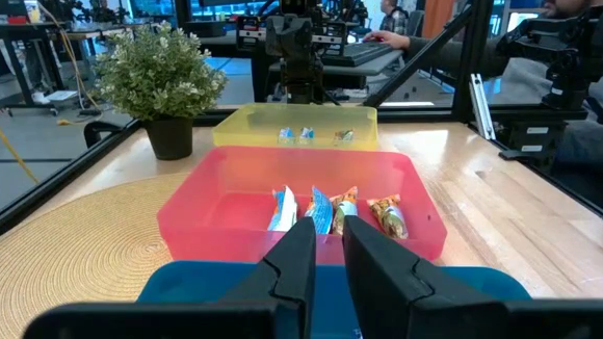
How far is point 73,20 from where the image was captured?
3.583 metres

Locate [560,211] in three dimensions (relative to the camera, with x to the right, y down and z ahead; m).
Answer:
(0.324, 0.052, 0.422)

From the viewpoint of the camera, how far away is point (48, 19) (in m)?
3.433

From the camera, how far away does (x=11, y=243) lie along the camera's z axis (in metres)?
0.368

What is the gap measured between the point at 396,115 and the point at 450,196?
320mm

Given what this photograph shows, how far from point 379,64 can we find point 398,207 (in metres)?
0.773

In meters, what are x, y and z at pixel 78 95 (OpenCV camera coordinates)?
(-2.450, -0.817, 3.615)

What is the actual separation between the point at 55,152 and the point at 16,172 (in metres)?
0.349

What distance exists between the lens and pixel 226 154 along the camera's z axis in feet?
1.426

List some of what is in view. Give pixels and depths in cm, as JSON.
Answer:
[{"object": "table", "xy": [542, 201], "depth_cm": 44.5}]

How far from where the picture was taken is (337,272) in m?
0.239

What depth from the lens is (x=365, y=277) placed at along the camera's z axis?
8.3 cm

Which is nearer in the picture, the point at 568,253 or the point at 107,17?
the point at 568,253

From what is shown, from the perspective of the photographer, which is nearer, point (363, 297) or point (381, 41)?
point (363, 297)

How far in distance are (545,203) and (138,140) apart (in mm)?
681

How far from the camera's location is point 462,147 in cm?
61.3

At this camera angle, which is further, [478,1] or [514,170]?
[478,1]

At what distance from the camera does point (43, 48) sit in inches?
137.82
